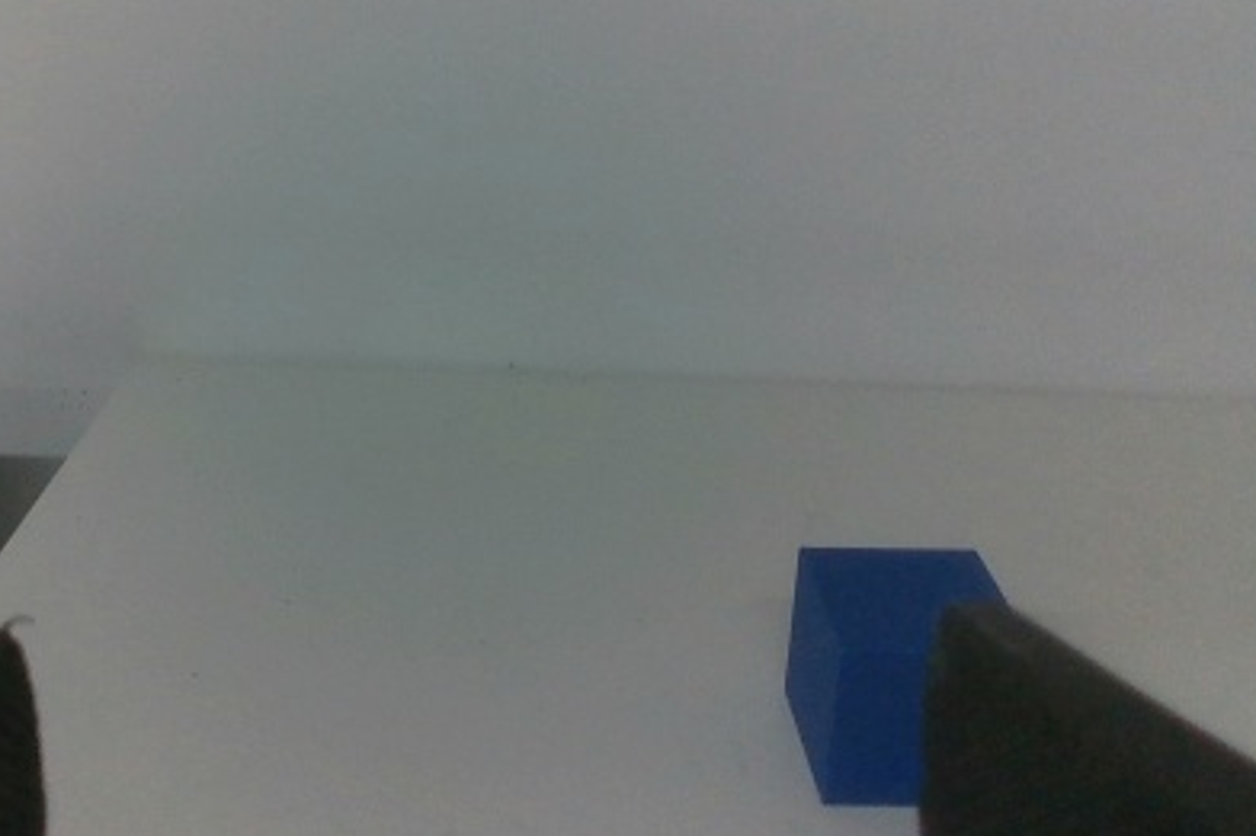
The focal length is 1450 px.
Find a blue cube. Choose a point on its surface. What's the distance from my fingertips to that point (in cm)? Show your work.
Where the fingertips would meet: at (480, 727), depth ≈ 11.9 cm
Blue cube: at (876, 594), depth ≈ 40.2 cm
Forward = object depth − fingertip depth = 40.2 − 11.9 = 28.3 cm
Right of the fingertips ≈ 11.9 cm
Down from the fingertips ≈ 3.6 cm
Total distance = √(forward² + right² + down²) = √(28.3² + 11.9² + 3.6²) = 30.9 cm
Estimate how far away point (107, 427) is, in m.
0.604
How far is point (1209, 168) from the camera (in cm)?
59.2
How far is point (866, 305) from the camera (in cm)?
62.7
